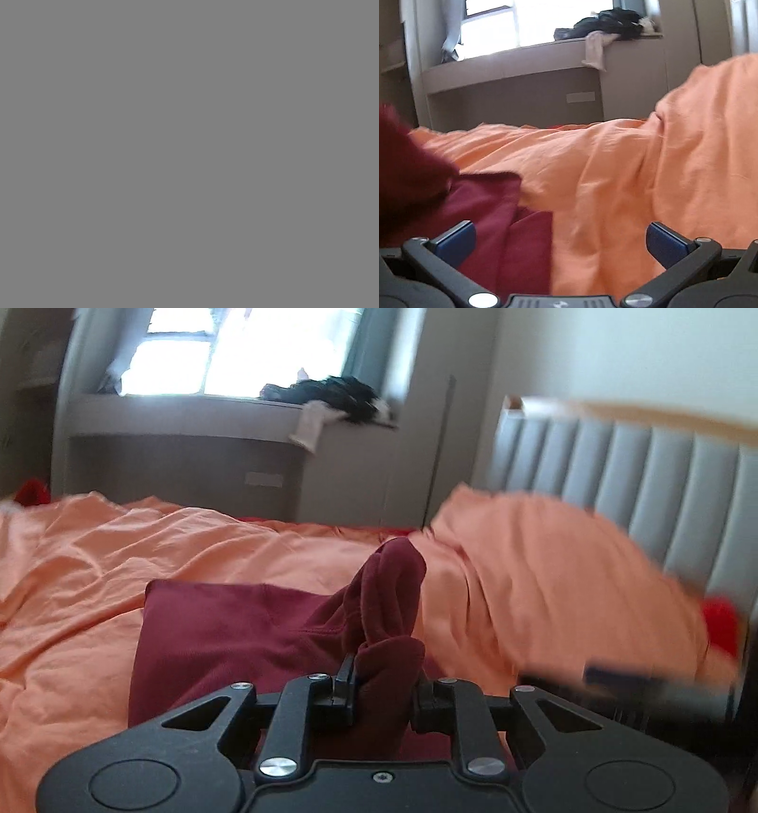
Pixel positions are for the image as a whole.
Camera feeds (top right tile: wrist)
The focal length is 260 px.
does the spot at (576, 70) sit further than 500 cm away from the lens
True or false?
False.
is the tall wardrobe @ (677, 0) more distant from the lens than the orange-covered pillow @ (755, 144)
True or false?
True.
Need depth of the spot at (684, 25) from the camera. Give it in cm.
155.0 cm.
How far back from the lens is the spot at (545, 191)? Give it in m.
Depth: 0.350 m.
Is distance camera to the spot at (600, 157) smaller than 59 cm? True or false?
True.
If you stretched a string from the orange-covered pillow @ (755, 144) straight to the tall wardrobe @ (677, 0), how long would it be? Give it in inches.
Just about 66.7 in.
